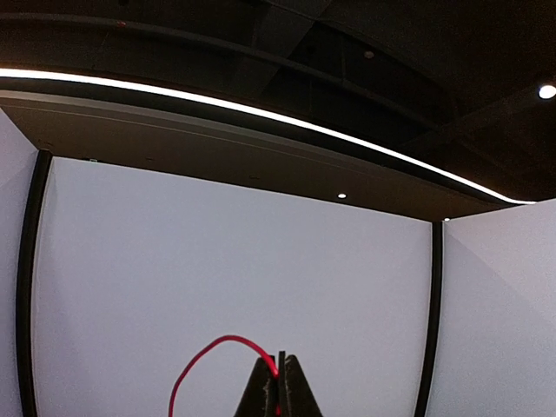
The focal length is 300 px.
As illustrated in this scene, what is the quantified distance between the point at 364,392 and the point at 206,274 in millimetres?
609

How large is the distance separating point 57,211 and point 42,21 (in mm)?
2175

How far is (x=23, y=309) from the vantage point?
0.452 m

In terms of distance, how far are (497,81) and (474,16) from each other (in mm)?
680

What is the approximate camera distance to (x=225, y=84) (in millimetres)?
2267

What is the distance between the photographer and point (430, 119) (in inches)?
96.41

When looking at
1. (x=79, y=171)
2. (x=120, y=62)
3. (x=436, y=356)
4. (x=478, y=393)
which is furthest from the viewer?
(x=120, y=62)

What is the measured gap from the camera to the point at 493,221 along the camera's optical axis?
752mm

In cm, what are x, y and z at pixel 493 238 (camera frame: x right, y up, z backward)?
(69.1, -8.8, -74.1)

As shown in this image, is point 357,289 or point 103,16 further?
point 103,16

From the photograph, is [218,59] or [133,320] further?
[218,59]

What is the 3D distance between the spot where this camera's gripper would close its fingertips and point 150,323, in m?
0.599

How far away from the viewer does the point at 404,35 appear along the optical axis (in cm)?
170.9

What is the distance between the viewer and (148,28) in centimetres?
177.8

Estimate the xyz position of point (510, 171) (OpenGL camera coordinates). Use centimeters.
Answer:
(296.8, 47.4, -284.2)

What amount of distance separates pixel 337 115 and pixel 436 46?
113.8cm

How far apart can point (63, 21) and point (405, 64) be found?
8.724 feet

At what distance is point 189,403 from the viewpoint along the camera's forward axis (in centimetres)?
58.8

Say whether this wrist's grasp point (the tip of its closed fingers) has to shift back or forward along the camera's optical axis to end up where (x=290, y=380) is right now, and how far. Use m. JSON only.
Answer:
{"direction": "back", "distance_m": 0.018}

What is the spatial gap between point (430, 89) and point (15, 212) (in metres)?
2.694

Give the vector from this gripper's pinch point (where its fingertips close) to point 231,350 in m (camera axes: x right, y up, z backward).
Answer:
(-0.095, -0.279, -0.557)

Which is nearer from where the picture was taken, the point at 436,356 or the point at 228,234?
the point at 228,234

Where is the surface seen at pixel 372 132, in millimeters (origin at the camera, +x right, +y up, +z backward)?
(1019, 776, -2809)

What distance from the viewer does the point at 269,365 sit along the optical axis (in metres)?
0.083

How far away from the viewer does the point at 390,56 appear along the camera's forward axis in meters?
1.924

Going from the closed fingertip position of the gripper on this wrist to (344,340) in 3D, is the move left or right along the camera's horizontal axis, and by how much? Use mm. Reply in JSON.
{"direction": "right", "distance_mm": 205}

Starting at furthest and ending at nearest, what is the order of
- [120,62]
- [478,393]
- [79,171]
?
[120,62] > [478,393] > [79,171]
